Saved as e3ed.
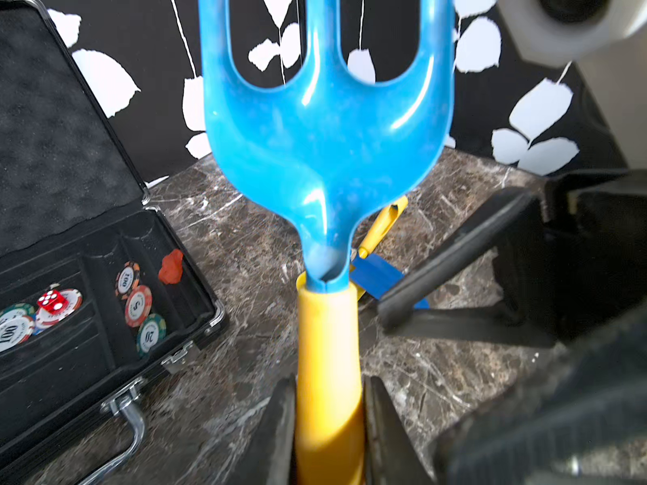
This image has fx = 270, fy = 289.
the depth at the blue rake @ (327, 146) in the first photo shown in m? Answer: 0.075
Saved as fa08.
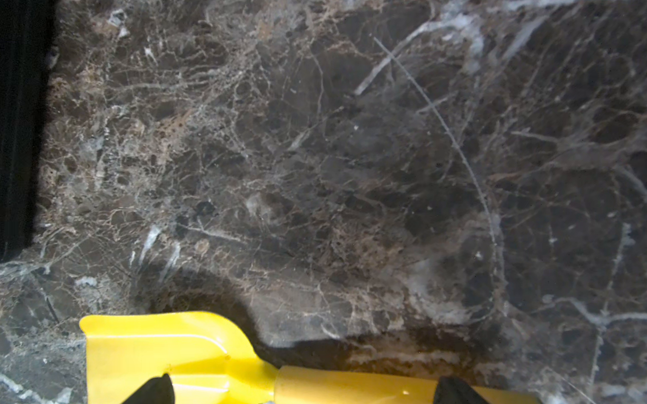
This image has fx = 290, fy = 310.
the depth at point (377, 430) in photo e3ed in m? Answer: 0.069
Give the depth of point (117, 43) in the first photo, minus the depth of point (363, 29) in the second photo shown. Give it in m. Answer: 0.228
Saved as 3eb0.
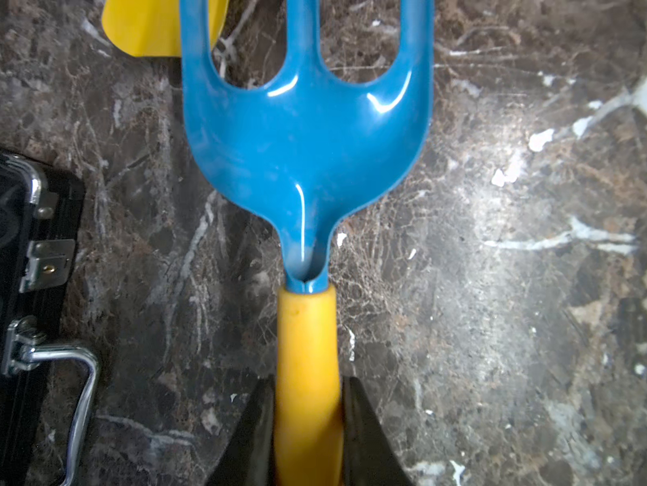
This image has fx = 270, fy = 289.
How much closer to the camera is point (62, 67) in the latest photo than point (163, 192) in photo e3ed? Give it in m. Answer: 0.282
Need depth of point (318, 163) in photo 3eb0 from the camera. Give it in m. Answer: 0.076
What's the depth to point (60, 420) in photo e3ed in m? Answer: 0.216
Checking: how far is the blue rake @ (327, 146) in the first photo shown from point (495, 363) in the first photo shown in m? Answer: 0.290
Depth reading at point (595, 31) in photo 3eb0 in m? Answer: 0.140
